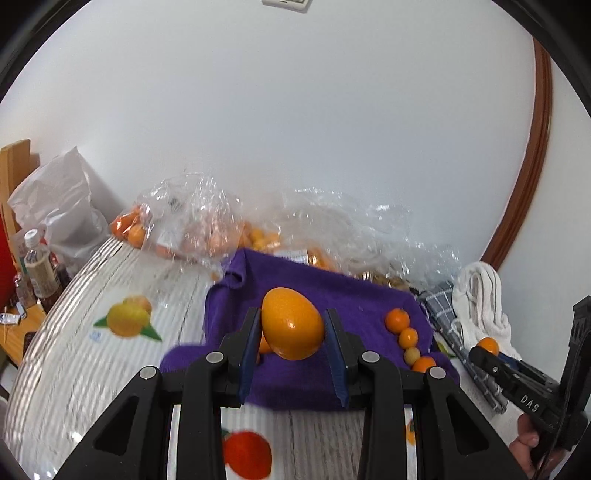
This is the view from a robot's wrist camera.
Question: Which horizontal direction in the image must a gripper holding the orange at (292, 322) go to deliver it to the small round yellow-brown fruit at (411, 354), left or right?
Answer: Right.

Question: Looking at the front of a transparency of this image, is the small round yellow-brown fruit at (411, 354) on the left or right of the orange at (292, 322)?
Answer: Right.

